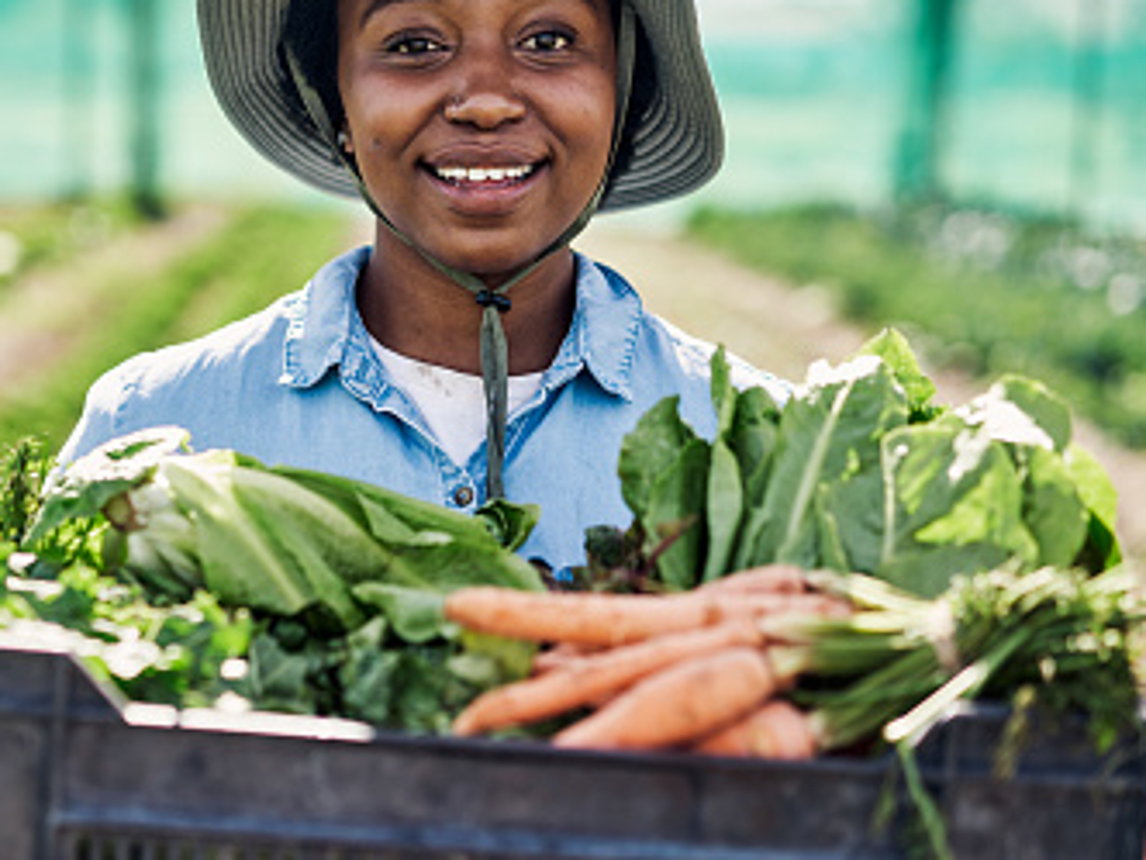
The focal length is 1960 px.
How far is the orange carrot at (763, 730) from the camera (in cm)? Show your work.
Opposite edges: (696, 744), (817, 751)
Physical span ~ 8.4 cm
Apparent span = sqrt((817 - 696)**2 + (751 - 744)**2) = 121 px
Distance = focal length * physical span / apparent span = 1960 * 8.4 / 121 = 136.1 cm
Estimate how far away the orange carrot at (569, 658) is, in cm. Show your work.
Opposite edges: (530, 674), (602, 651)
Physical span ~ 5.7 cm
Apparent span = sqrt((602 - 530)**2 + (674 - 651)**2) = 76 px
Distance = focal length * physical span / apparent span = 1960 * 5.7 / 76 = 147.0 cm
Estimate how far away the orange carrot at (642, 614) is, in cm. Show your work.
Opposite edges: (444, 601), (836, 606)
Physical span ~ 29.4 cm
Apparent span = sqrt((836 - 444)**2 + (606 - 601)**2) = 392 px
Distance = focal length * physical span / apparent span = 1960 * 29.4 / 392 = 147.0 cm
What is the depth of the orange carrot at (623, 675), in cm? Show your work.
Opposite edges: (453, 727), (755, 626)
Physical span ~ 23.2 cm
Apparent span = sqrt((755 - 453)**2 + (727 - 626)**2) = 318 px
Distance = focal length * physical span / apparent span = 1960 * 23.2 / 318 = 143.0 cm
